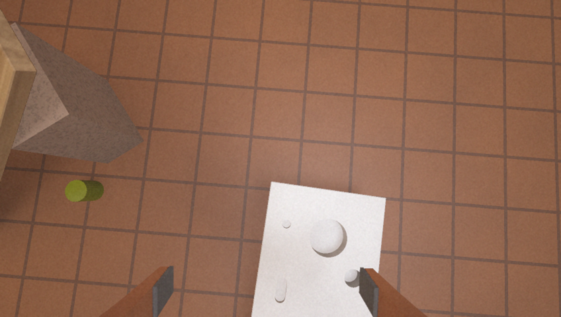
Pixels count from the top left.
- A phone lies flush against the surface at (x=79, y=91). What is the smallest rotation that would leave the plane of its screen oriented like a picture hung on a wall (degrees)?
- 0°
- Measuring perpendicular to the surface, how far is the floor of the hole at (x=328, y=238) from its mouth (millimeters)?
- 12 millimeters
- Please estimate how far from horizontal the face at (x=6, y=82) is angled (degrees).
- 36°
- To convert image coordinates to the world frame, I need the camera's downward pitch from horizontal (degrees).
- 84°
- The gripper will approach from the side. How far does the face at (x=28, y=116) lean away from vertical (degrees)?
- 90°
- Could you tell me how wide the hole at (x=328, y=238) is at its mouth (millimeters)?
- 25 millimeters
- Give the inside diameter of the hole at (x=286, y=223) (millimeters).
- 6 millimeters
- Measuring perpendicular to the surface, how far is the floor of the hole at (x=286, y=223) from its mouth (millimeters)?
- 4 millimeters
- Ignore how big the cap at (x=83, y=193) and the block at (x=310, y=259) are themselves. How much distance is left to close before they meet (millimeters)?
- 141 millimeters
